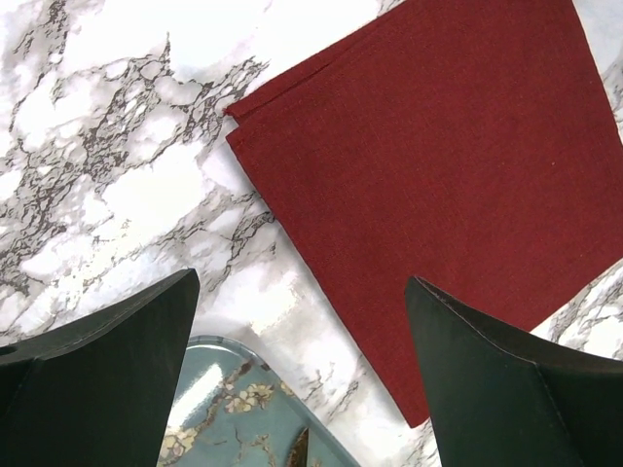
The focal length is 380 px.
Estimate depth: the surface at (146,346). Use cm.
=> Roughly 10.7 centimeters.
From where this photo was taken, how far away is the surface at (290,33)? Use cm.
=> Roughly 23.1 centimeters.
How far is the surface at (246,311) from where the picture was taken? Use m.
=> Roughly 0.248 meters.
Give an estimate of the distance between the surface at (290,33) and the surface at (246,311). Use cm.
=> Roughly 17.6 centimeters.
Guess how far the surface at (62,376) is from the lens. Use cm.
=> Roughly 7.2 centimeters.
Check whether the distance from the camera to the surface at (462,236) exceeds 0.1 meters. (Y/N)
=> Y.
